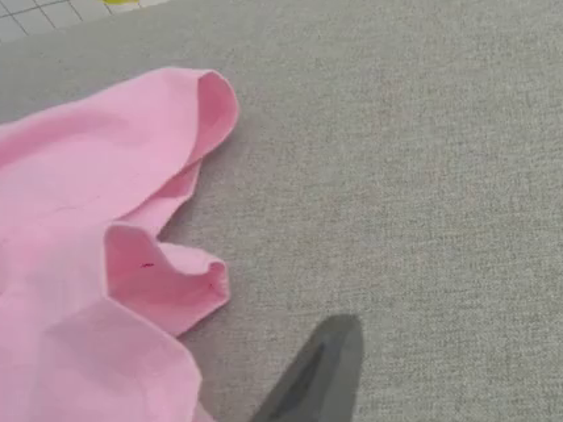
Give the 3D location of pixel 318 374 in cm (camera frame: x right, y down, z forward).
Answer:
(0.5, 2.4, 9.4)

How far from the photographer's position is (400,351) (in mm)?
180

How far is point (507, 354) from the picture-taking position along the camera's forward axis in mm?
165

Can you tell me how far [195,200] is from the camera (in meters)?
0.259

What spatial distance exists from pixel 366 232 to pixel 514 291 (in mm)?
56

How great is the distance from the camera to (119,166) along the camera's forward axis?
0.246 metres

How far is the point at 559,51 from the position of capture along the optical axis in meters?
0.240

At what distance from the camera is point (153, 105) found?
0.253m

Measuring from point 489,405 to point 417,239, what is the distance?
2.46 inches

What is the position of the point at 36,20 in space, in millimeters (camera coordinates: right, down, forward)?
(-321, -255, 1027)

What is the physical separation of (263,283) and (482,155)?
0.278 feet

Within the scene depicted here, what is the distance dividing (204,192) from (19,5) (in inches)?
33.96

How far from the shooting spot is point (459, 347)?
0.172 meters

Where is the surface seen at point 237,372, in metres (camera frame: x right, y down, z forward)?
(-0.013, 0.048, 0.198)

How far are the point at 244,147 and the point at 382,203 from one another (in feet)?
0.240

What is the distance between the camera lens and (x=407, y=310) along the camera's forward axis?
0.187 meters

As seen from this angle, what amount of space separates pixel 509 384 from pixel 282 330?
0.072 metres

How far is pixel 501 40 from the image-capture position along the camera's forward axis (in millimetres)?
259
